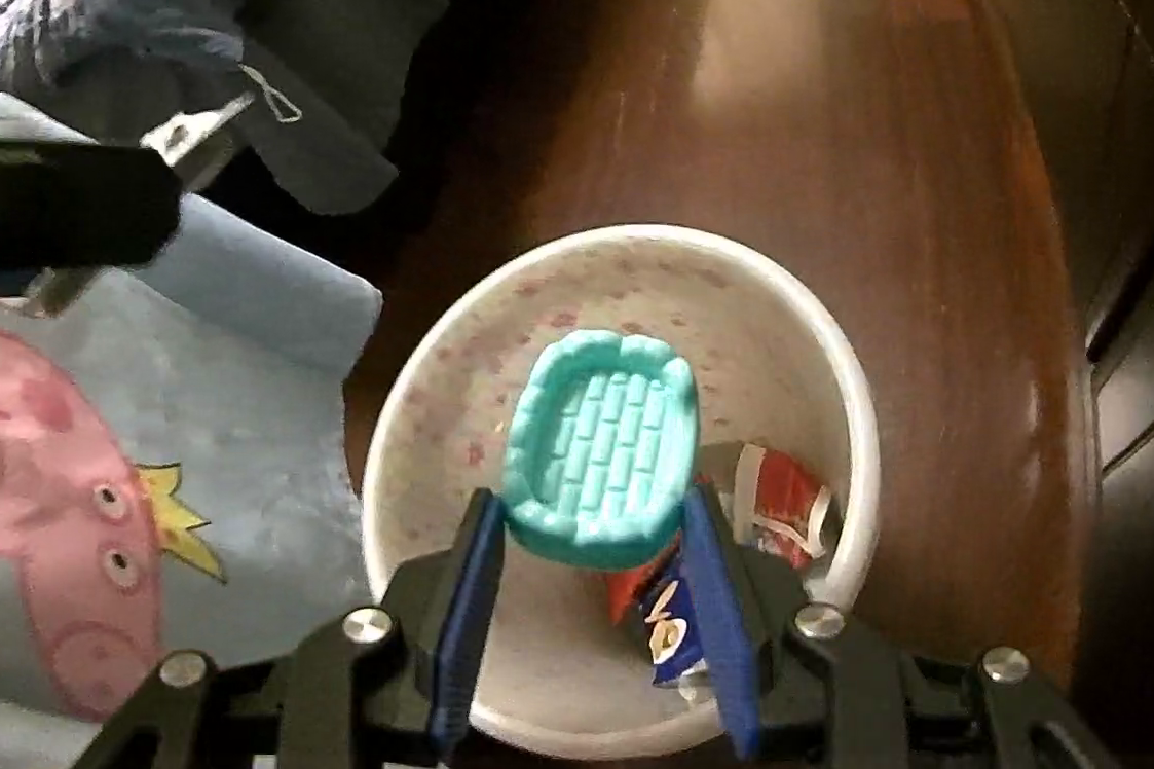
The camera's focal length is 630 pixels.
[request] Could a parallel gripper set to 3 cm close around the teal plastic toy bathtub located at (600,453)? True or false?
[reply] False.
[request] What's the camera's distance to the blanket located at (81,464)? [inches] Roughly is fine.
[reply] 7
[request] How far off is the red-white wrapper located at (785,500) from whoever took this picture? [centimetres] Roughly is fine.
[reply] 40
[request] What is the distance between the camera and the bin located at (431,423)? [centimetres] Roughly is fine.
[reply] 31
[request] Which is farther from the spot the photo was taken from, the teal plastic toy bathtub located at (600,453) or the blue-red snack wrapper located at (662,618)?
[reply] blue-red snack wrapper
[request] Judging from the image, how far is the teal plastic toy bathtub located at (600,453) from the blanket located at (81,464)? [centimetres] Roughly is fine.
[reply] 21
